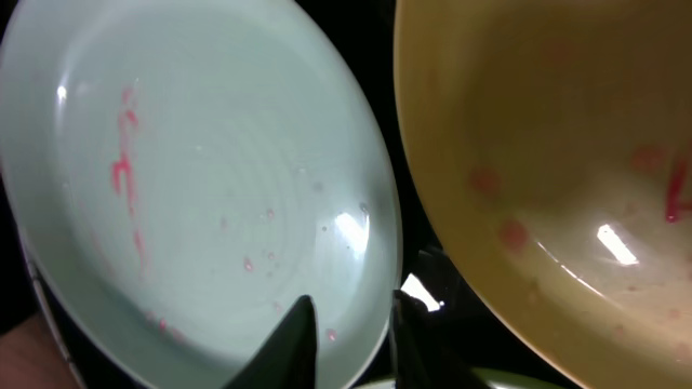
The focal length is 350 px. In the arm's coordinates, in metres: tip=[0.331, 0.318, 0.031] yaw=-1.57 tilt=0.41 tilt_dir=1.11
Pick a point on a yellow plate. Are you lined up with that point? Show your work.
Yellow plate: at (544, 84)
Going straight down, the gripper lands at: (367, 283)
Offset right in the picture ≈ 0.044 m
Offset up in the picture ≈ 0.062 m
Picture right, in the arm's axes = (cos(yaw), sin(yaw)) = (cos(-1.57), sin(-1.57)) = (0.001, -1.000)
Picture up, in the arm's axes = (-sin(yaw), cos(yaw)) = (1.000, 0.001)
Move = offset right · picture right + offset up · picture up = 0.044 · (0.001, -1.000) + 0.062 · (1.000, 0.001) = (0.062, -0.044) m
Target = tip + move = (0.331, 0.318) + (0.062, -0.044) = (0.393, 0.274) m
Distance to move = √(0.062² + (-0.044)²) = 0.076 m
Lined up (within 0.02 m)? 0.076 ≥ 0.02, so no
